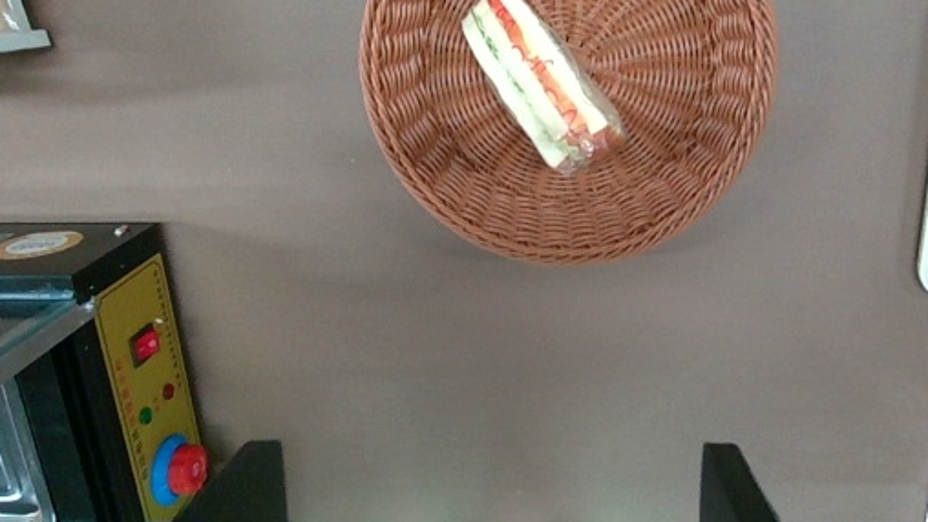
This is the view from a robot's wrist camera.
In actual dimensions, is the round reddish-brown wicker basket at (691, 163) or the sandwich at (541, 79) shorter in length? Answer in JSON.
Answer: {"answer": "sandwich"}
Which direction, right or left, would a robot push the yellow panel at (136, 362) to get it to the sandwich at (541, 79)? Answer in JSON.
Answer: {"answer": "right"}
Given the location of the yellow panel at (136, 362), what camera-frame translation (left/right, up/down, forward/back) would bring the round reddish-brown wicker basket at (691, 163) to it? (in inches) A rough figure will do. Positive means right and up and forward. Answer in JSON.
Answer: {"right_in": -17, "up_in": -6, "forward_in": 1}
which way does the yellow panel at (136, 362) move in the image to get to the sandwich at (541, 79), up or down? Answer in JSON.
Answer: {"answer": "up"}
